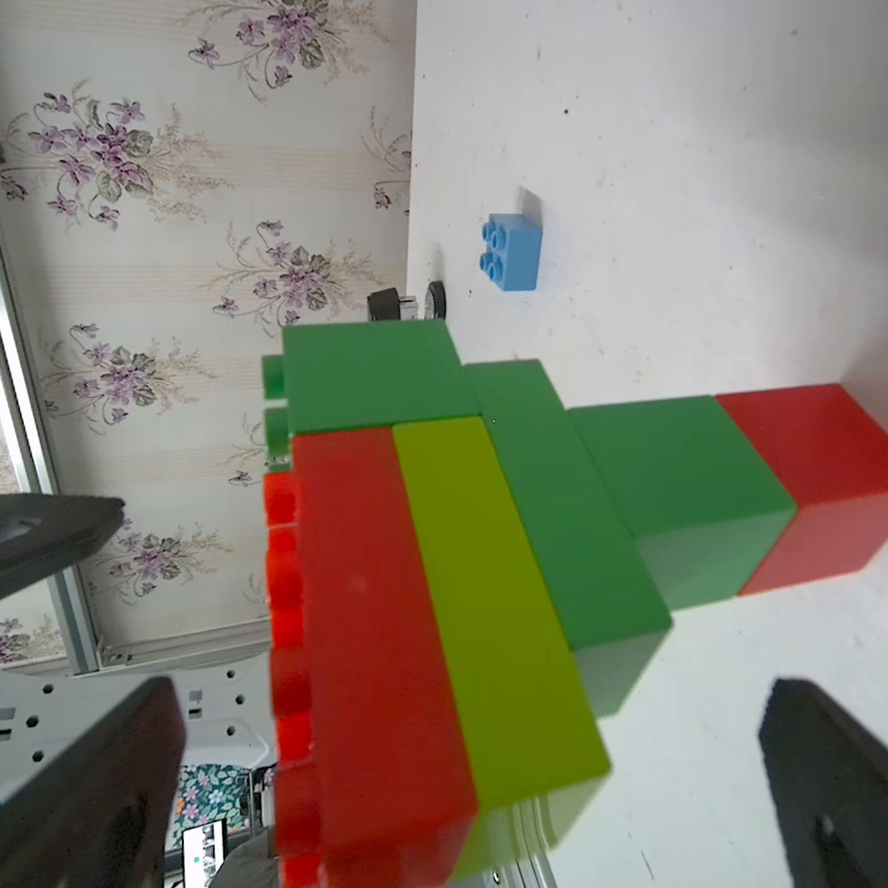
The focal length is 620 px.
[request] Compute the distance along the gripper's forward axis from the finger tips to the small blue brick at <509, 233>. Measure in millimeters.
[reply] 249 mm
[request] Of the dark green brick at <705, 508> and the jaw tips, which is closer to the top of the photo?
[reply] the dark green brick at <705, 508>
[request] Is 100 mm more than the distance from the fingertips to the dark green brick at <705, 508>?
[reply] yes
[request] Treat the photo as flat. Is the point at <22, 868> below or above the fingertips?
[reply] below
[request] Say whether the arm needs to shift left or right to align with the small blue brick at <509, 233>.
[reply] right
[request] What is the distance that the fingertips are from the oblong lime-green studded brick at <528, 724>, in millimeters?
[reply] 14 mm
